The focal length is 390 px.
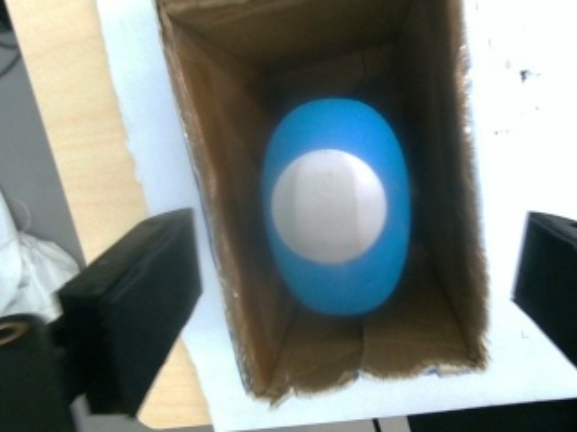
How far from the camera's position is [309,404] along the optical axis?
0.34 metres

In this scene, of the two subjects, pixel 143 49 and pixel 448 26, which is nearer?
pixel 448 26

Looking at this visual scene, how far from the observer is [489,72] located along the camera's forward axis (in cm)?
26.5

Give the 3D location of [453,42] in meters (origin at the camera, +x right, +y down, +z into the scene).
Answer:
(0.053, -0.056, 0.122)

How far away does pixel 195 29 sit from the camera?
0.493 feet

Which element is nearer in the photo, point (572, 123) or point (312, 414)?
point (572, 123)

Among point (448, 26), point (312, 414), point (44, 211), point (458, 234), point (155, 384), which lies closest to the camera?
point (448, 26)

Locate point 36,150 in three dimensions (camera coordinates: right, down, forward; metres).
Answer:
(-0.661, -0.174, 1.083)

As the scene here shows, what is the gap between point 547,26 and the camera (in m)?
0.25

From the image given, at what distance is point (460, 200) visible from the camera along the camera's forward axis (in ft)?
0.44

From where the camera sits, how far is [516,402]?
30.6cm

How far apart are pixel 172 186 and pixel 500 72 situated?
0.870 feet

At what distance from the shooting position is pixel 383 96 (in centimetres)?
27.7

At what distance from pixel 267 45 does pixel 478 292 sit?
15.3 cm

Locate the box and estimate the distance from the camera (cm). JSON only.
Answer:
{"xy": [442, 108], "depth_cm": 14.5}

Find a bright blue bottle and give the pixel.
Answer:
(338, 207)

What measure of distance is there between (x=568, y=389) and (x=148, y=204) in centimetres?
37.8

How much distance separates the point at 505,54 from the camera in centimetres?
26.1

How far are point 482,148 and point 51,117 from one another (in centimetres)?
35.5
